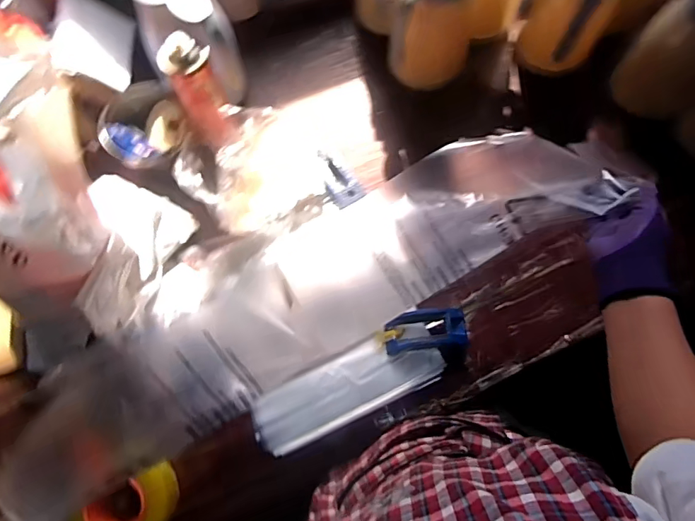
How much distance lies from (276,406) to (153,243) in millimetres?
330

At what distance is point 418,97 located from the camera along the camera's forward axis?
86.7cm

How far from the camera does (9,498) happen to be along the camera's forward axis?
1.743 feet

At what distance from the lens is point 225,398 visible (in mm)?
542

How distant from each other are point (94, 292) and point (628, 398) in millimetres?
642

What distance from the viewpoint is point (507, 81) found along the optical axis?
88.6 centimetres

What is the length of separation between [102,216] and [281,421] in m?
0.413

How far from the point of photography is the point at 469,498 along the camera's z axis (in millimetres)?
325

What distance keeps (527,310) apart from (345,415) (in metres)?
0.342

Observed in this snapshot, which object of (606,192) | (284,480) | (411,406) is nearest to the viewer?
(606,192)

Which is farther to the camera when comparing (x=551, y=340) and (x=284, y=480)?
(x=284, y=480)

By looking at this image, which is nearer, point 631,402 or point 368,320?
point 631,402

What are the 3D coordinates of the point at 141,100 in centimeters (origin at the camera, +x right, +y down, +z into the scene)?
(-33.3, -25.9, 76.9)

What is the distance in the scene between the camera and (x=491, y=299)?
0.761 metres

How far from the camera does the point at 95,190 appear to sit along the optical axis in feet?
2.370

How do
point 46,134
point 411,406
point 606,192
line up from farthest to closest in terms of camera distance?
point 411,406, point 46,134, point 606,192

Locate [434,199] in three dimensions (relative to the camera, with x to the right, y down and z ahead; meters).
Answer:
(0.107, -0.075, 0.571)

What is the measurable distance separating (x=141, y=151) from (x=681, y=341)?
0.764 meters

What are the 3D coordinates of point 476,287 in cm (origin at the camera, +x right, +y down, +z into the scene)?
(21.2, 4.5, 76.0)

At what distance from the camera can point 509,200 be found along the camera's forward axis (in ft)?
1.827

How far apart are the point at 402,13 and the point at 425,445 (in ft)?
2.009

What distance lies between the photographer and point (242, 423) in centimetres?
80.9
